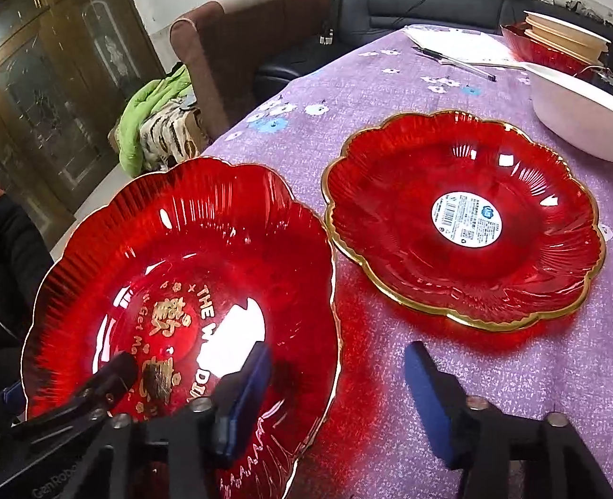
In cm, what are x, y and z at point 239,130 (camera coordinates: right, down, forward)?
(-6.6, -11.5, 26.1)

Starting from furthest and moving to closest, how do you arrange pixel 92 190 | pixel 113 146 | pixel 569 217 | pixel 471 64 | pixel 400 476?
pixel 92 190 → pixel 113 146 → pixel 471 64 → pixel 569 217 → pixel 400 476

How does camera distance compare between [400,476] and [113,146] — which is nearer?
[400,476]

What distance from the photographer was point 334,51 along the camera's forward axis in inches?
44.41

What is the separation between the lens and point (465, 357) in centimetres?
10.7

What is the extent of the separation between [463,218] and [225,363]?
0.497ft

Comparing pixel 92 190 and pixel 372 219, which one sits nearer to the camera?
pixel 372 219

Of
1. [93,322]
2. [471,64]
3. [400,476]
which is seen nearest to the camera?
[400,476]

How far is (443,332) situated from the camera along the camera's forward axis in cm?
11.7

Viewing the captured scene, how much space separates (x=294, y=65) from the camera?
3.479ft

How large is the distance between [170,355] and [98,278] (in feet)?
0.282

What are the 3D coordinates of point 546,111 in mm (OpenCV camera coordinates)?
(193, -121, 159)

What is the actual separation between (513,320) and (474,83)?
29.4 cm

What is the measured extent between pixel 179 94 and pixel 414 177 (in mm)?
2068

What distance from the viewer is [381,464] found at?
0.295ft

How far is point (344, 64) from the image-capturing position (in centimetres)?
32.3

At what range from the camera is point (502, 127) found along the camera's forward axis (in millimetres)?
155

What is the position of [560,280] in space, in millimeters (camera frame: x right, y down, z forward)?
(118, 12, 98)

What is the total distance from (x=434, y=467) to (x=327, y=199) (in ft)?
0.434

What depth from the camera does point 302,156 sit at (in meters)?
0.212

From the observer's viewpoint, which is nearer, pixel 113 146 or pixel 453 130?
pixel 453 130

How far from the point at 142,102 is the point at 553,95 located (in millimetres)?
2294

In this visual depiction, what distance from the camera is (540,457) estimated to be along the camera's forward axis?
0.040 m
